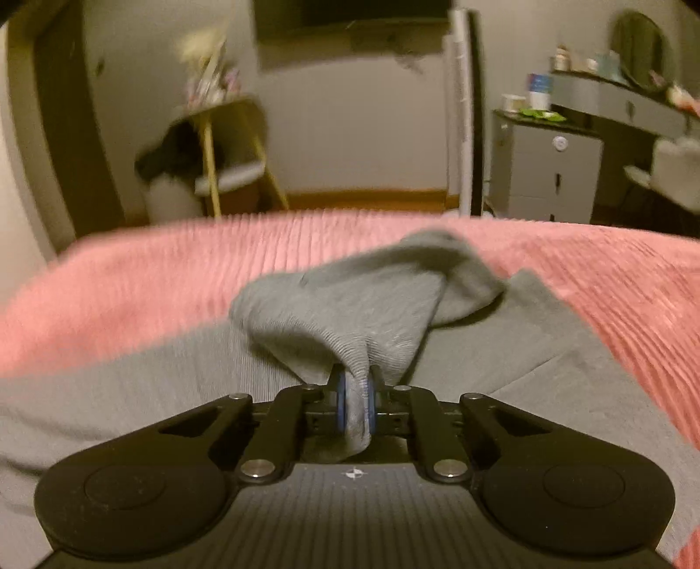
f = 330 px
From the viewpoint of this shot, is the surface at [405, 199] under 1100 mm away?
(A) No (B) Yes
A
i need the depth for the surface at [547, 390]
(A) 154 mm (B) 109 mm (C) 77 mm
A
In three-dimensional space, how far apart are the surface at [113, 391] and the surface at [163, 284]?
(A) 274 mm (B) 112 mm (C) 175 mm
C
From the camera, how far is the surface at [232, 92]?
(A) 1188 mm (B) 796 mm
A
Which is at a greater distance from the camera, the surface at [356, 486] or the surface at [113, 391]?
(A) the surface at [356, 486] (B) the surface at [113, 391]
B
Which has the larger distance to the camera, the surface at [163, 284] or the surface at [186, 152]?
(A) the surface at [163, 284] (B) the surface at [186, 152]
B
